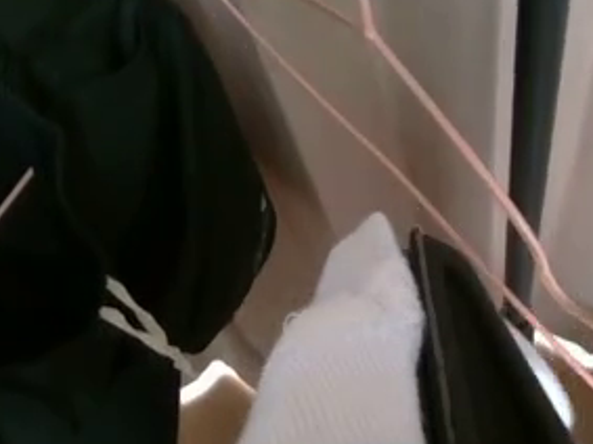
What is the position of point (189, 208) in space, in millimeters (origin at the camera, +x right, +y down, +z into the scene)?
(-90, -10, 601)

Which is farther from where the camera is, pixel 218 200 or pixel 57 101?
pixel 218 200

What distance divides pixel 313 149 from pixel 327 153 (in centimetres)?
2.3

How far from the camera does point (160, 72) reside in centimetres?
55.3

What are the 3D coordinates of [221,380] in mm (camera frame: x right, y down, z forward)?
(-160, 344, 1479)

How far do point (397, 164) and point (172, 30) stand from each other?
0.370 metres

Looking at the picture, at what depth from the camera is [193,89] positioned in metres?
0.581

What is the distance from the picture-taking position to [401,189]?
88.3cm

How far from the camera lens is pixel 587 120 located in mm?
806

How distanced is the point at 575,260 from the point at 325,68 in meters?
0.602

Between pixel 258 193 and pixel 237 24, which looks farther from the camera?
pixel 258 193

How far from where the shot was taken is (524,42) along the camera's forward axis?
29.6cm

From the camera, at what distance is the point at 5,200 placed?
49.3 centimetres

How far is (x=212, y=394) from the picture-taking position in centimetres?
147.2

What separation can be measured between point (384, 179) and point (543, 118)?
523 millimetres

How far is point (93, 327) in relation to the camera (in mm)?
493

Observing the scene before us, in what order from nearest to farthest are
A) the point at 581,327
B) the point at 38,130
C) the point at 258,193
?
the point at 38,130 < the point at 258,193 < the point at 581,327

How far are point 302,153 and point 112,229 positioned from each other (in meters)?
0.279

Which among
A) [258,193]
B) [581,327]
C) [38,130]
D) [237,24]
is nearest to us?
[38,130]

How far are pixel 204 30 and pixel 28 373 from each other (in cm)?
32.1

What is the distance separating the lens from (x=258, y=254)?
30.52 inches

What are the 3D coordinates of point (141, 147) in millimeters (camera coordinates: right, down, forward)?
(-118, -56, 546)

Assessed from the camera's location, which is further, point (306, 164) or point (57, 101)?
point (306, 164)
